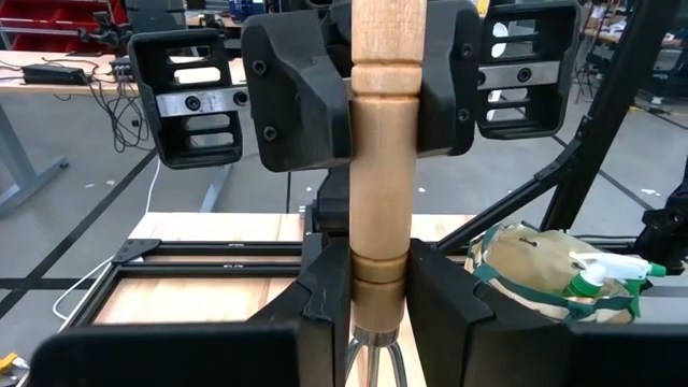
Is it the case that the spot at (139,344) is closer to the camera than the spot at (105,95)?
=> Yes
Tell me the distance from the viewpoint to the spot at (649,299).
=> Approx. 1723 millimetres
Kindly provide the distance between the spot at (629,292) and the spot at (654,159).
=> Approx. 3800 millimetres
